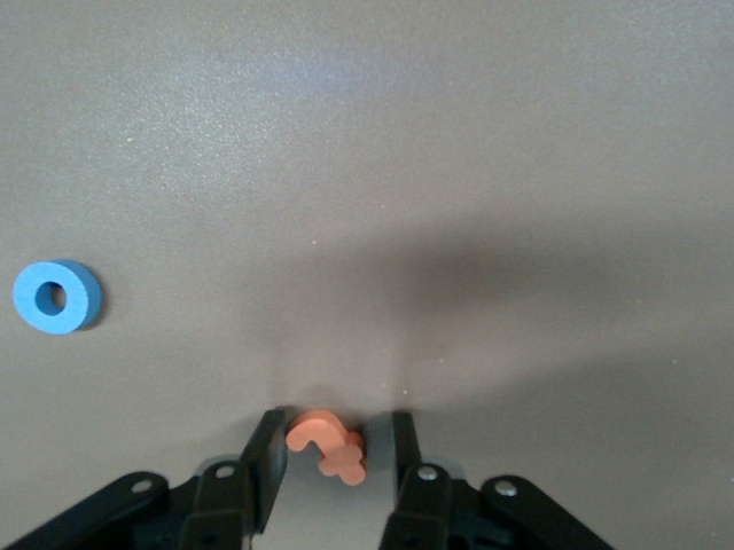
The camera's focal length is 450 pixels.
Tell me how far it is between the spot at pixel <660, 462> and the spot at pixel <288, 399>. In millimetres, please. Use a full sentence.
The distance separating the spot at pixel <660, 462> and the spot at pixel <288, 399> is roughly 135 mm.

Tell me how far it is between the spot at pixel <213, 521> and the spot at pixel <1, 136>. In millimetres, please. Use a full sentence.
The distance separating the spot at pixel <213, 521> and the spot at pixel <1, 136> is roughly 143 mm.

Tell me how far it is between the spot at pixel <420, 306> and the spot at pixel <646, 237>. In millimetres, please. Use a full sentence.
The distance separating the spot at pixel <420, 306> and the spot at pixel <646, 237> is roughly 77 mm.

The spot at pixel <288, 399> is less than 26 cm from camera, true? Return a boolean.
true

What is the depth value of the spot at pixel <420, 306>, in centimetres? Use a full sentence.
In camera coordinates, the spot at pixel <420, 306> has a depth of 15.1 cm.

